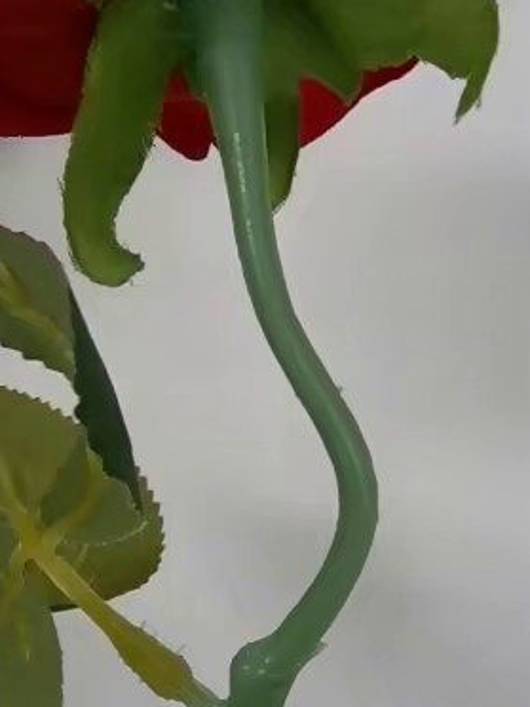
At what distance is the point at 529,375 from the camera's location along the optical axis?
0.226 m

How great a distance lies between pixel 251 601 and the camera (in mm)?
243

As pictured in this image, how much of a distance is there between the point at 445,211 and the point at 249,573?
12.9 centimetres

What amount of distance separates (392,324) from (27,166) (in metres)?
0.128

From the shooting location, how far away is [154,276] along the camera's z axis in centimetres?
23.9

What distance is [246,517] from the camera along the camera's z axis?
241 millimetres

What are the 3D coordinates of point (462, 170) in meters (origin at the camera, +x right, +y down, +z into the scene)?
(0.058, -0.054, 0.225)

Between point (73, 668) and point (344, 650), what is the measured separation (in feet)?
0.309

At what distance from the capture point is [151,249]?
23.9cm

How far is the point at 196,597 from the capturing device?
0.245 m

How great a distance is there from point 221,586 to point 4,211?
0.142 meters

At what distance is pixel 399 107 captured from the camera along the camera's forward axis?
22.6cm

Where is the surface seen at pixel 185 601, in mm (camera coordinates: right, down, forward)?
(-27, 83, 246)

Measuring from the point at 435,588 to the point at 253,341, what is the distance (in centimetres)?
9.7

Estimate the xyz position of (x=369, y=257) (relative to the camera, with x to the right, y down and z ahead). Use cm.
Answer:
(3.2, -2.9, 23.0)

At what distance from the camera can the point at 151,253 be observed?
23.9 cm

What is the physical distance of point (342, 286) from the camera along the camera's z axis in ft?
0.760

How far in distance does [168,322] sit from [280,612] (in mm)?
101
